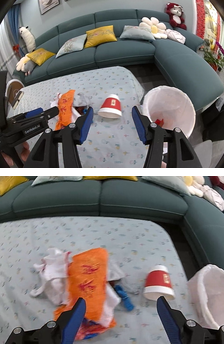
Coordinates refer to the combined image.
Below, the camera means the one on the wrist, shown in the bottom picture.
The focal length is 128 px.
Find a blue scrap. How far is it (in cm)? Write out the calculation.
Pixel: (124, 298)
Edges: (116, 284), (131, 310)
Apparent span = √((131 - 116)² + (310 - 284)²) = 30 px
Physical span ≈ 7.1 cm
Depth = focal length · physical span / apparent span = 128 · 7.1 / 30 = 30.3 cm
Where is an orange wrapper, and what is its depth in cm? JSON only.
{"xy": [88, 284], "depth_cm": 23.1}
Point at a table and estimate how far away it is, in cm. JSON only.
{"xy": [16, 246], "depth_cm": 33.1}
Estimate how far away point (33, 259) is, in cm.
31.7
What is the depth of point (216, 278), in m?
0.404
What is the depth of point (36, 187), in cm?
68.6
